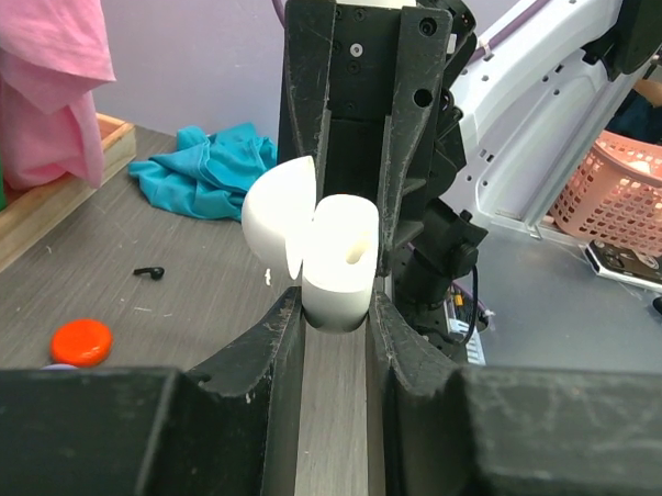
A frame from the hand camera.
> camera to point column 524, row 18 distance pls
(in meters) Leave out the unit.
0.342
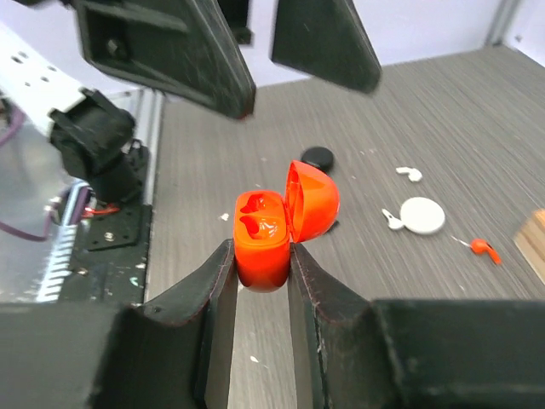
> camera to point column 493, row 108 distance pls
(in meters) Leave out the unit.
0.541
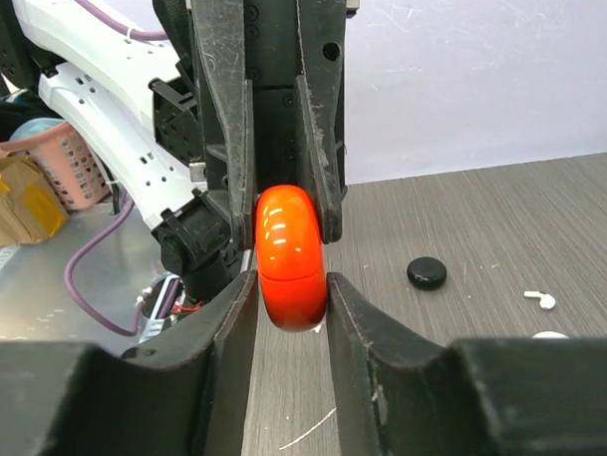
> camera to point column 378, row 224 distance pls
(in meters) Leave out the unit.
0.615
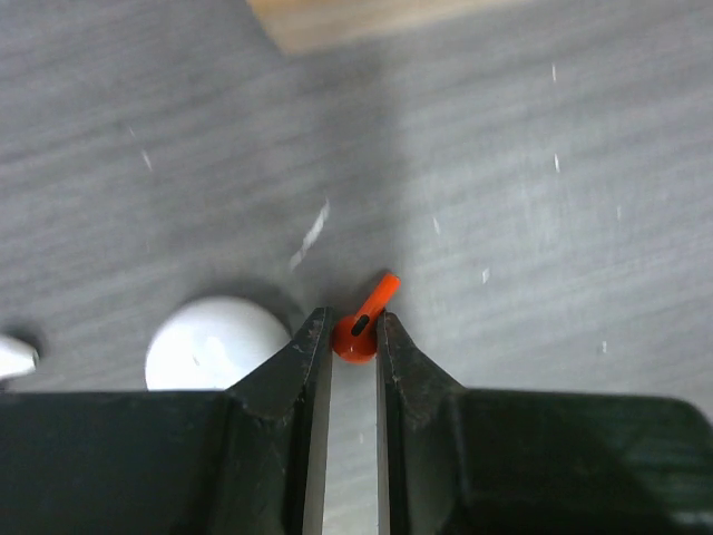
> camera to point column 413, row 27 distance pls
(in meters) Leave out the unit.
0.125
